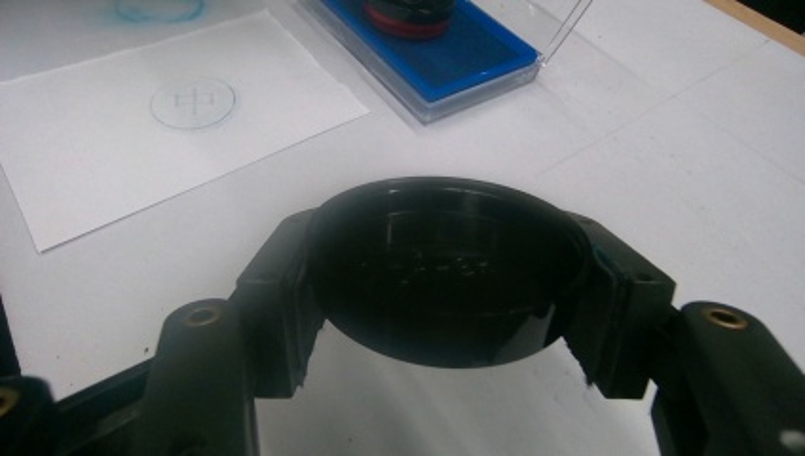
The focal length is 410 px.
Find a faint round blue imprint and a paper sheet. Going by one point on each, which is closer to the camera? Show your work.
Faint round blue imprint: pixel (194, 101), depth ≈ 20.1 cm
Paper sheet: pixel (95, 158), depth ≈ 17.5 cm
Compare the depths: 17.5 < 20.1
Answer: paper sheet
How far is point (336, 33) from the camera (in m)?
0.243
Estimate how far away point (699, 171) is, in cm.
22.2
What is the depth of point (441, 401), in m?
0.137
